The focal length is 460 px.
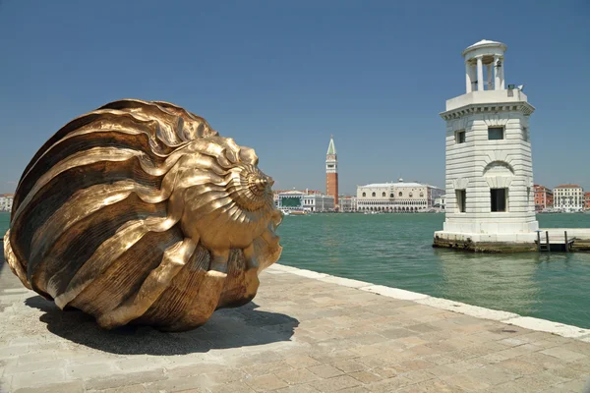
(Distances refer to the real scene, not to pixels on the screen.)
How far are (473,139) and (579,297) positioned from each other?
49.2ft

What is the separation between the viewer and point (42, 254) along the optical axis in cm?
457

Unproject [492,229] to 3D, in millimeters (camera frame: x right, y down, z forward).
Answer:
(11263, 1882, 26109)

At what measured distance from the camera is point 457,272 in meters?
18.2

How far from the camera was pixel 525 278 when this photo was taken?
1670 cm

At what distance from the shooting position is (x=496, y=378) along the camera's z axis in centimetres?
405

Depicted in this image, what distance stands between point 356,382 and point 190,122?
325 cm

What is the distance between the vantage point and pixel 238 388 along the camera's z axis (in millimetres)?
3719

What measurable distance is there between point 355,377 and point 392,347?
3.34 ft

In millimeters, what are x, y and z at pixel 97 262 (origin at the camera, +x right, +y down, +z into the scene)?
(-1832, 617, 4246)

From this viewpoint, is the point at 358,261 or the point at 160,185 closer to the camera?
the point at 160,185

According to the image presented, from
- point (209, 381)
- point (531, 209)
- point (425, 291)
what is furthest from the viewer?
point (531, 209)

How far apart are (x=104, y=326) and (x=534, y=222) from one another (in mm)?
28216

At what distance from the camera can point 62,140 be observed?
484 centimetres

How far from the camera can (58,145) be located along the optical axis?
4910mm

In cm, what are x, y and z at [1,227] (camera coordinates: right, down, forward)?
(-3865, 408, 6019)

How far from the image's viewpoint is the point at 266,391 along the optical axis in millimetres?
3678

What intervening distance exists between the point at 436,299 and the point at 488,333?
1.91 meters

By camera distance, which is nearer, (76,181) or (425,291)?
(76,181)

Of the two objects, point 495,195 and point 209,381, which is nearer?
point 209,381

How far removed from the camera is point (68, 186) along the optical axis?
458 cm

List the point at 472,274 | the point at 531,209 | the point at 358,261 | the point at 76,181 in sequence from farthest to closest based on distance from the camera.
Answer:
1. the point at 531,209
2. the point at 358,261
3. the point at 472,274
4. the point at 76,181

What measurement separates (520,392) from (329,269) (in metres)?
15.1
